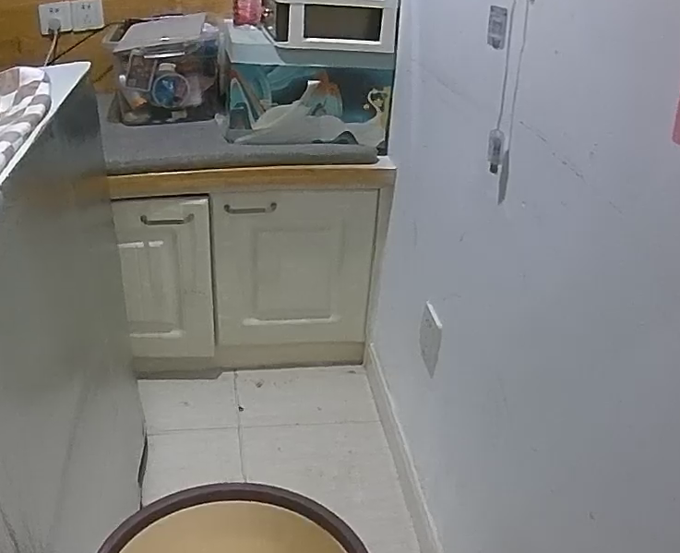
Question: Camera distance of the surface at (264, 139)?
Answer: approx. 1.367 metres

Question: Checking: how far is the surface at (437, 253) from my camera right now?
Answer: approx. 1.147 metres

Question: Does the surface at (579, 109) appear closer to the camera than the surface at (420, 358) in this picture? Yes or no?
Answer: yes

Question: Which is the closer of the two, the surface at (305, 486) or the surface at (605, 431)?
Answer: the surface at (605, 431)

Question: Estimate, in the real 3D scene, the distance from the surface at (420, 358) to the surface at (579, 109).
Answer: approx. 0.666 metres

